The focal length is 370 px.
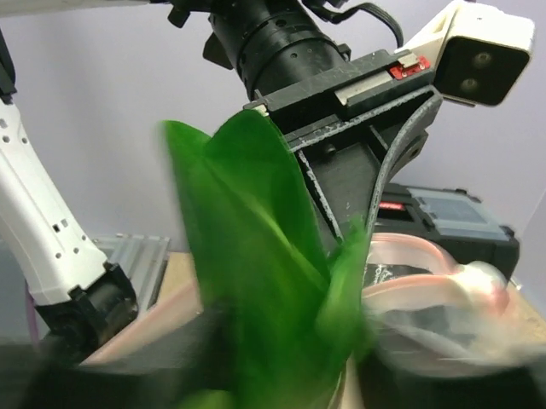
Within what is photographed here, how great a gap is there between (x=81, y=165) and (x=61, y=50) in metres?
0.19

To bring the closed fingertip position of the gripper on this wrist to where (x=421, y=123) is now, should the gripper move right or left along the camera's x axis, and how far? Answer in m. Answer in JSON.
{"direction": "right", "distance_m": 0.068}

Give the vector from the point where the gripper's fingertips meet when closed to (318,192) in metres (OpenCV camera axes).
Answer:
(0.016, -0.043, 0.024)

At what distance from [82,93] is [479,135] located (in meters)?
0.69

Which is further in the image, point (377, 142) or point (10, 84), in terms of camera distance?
point (10, 84)

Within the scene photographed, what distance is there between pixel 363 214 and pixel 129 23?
1.742 ft

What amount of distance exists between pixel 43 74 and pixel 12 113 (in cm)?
27.0

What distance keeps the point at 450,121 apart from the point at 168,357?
0.69 meters

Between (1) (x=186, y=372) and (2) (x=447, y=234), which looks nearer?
(1) (x=186, y=372)

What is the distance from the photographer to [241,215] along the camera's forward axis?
0.366 ft

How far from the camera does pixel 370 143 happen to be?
0.18 metres

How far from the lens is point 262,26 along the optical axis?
20.8 cm

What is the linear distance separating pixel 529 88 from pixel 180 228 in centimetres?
68.7

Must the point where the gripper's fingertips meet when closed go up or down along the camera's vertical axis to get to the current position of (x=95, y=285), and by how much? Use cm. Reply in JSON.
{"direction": "down", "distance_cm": 4.8}

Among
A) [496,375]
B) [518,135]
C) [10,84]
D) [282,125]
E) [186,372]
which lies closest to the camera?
[496,375]

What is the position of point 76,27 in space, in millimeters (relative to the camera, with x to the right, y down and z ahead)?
(-285, -257, 552)

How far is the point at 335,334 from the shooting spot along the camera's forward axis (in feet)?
0.33

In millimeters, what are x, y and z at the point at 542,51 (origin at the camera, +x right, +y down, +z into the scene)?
(453, -258, 597)

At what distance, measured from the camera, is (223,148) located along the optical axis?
0.385 feet

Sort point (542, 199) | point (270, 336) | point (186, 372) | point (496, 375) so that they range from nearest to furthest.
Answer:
point (496, 375)
point (186, 372)
point (270, 336)
point (542, 199)

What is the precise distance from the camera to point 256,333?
0.11 meters

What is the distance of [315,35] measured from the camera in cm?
20.4

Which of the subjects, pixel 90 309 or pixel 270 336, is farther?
pixel 90 309

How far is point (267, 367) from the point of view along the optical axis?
4.36 inches

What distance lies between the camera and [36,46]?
22.09 inches

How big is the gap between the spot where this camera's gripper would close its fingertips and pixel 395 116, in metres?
0.10

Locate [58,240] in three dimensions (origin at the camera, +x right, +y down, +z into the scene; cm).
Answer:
(-21.2, 3.6, 37.4)
